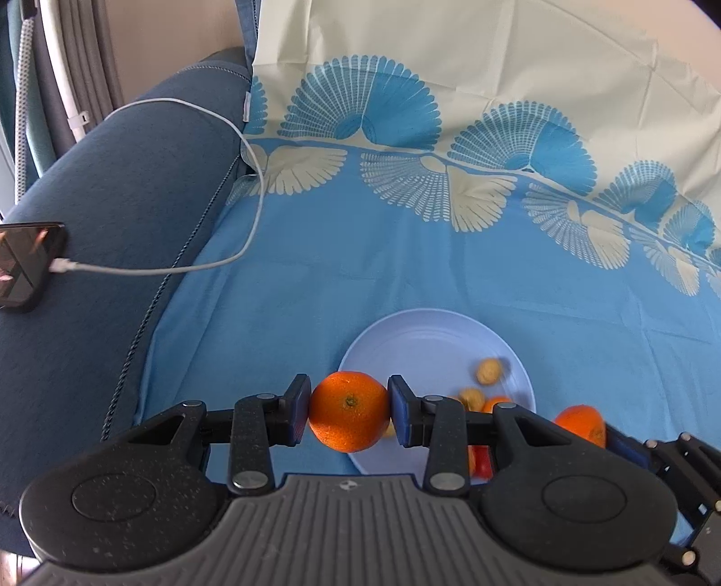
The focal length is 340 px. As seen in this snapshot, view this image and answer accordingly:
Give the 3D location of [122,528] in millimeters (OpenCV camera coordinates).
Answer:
(-40, 40, 38)

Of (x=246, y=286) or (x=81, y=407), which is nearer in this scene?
(x=81, y=407)

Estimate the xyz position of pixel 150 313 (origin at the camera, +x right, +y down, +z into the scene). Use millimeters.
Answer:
(-198, 11, 288)

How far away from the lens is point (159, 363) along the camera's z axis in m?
0.29

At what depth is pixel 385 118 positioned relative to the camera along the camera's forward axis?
0.47 m

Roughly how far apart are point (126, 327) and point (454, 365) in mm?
311

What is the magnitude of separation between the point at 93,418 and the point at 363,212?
0.39m

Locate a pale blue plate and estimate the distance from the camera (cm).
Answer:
[418,336], 32.9 cm

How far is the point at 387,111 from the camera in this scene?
1.528 feet

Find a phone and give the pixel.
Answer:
[29,266]

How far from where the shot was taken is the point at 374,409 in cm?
12.8

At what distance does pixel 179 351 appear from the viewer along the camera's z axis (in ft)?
0.99

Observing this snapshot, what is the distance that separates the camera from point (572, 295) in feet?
1.29

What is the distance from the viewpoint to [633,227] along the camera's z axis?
499 millimetres

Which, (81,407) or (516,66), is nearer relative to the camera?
(81,407)

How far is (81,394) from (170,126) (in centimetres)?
29.9

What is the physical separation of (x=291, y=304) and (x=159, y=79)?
28.62 inches

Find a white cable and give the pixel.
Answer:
(260,206)

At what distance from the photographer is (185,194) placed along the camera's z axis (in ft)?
1.06
